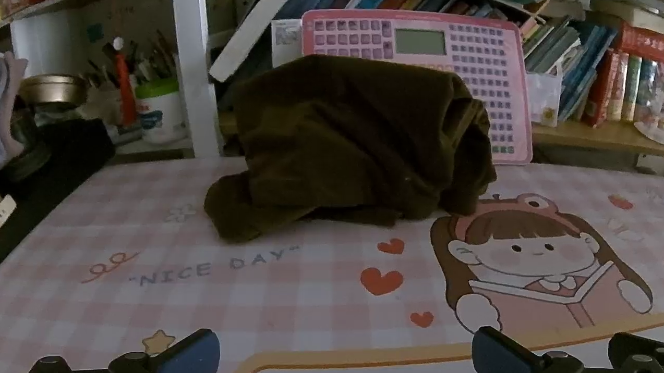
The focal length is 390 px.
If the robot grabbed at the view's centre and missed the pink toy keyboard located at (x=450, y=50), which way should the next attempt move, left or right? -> Right.
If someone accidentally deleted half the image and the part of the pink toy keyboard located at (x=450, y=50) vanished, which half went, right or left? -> Right.
